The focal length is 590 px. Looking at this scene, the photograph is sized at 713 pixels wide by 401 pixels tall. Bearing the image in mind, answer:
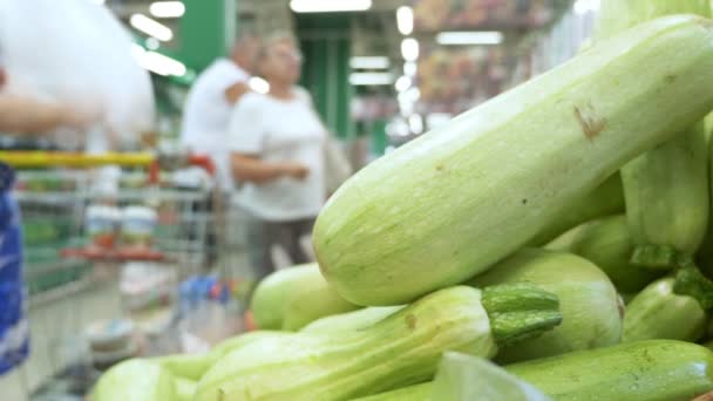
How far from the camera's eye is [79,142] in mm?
1432

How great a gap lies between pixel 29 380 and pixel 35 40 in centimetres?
186

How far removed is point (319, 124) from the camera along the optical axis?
2.61 meters

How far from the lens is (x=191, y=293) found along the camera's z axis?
206cm

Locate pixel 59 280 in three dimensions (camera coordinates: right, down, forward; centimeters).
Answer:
(-180, 49, 357)

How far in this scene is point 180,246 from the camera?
272 cm

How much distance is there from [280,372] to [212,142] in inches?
98.9

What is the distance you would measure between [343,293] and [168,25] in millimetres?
12273

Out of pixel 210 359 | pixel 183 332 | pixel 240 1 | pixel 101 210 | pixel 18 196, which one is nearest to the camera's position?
pixel 210 359

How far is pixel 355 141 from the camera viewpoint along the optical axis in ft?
13.9

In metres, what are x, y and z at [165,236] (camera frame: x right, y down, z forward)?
(-0.95, 0.18, 2.95)

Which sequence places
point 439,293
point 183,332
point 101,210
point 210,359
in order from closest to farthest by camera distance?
point 439,293 < point 210,359 < point 183,332 < point 101,210

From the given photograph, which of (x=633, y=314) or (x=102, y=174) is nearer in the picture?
(x=633, y=314)

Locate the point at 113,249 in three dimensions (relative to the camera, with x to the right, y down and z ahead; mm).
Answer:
(-918, 184, 2219)

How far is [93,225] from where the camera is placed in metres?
2.28

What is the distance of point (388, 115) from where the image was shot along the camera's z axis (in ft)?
36.8

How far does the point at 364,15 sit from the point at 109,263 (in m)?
9.11

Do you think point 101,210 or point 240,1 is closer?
point 101,210

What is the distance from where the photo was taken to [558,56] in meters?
2.37

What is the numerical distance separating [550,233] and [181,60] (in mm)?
3750

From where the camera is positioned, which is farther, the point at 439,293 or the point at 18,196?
the point at 18,196

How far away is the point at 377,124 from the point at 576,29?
13.4 meters

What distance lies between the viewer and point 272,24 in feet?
9.72
